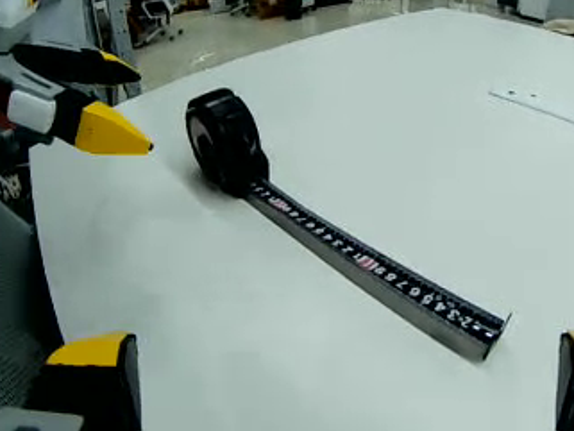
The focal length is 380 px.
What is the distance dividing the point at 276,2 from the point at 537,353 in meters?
5.01

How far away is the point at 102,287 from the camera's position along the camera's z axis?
0.28 meters

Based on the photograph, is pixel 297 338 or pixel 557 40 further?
pixel 557 40

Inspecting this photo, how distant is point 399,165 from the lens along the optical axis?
35.7 centimetres

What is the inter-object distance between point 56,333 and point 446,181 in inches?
14.61

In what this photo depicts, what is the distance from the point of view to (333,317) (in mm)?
237

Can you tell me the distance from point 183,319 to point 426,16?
100.7 cm

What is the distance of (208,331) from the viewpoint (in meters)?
0.24

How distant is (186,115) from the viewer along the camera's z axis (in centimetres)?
34.8

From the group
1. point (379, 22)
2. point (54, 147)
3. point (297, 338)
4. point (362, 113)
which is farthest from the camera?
point (379, 22)

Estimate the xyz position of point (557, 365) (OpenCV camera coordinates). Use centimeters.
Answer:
(15.6, 10.0, 17.4)

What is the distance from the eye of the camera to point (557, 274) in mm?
224

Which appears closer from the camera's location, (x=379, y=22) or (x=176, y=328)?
(x=176, y=328)

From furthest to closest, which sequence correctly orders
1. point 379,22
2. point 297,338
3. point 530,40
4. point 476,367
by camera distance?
point 379,22, point 530,40, point 297,338, point 476,367

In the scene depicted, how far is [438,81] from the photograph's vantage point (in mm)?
516

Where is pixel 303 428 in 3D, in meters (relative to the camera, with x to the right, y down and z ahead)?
(0.004, 0.116, 0.183)

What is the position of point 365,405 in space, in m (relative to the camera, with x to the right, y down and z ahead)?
(0.039, 0.106, 0.188)

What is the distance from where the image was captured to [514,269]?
238 mm

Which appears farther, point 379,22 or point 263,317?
point 379,22

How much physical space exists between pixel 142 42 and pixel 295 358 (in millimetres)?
4662

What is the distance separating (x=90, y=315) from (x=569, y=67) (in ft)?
2.72

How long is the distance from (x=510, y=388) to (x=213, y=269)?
21.8cm

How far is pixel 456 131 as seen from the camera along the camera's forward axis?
0.39m
